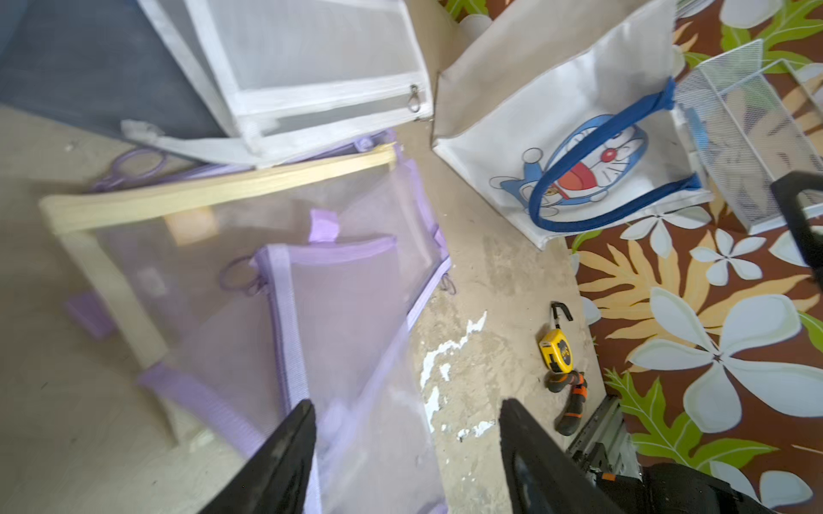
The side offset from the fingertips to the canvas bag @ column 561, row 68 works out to 15 centimetres right.
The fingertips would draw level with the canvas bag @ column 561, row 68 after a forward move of 26 centimetres.
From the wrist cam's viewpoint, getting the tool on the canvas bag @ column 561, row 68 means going up.
